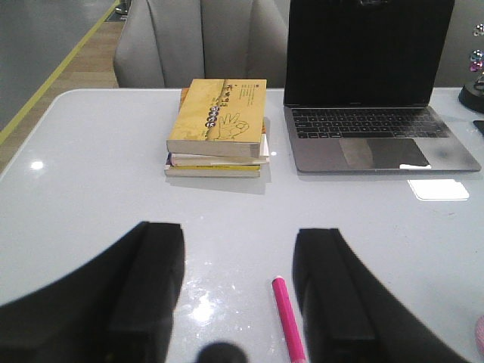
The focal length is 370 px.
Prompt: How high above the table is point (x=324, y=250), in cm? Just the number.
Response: 31.1

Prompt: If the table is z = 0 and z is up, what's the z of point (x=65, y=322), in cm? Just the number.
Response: 32.9

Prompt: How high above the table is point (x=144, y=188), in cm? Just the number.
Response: 0.0

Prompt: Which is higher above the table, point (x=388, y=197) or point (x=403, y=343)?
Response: point (x=403, y=343)

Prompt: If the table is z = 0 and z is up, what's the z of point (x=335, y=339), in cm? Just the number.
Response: 32.2

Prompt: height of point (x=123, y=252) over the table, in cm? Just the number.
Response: 31.6

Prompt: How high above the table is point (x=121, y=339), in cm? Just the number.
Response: 31.8

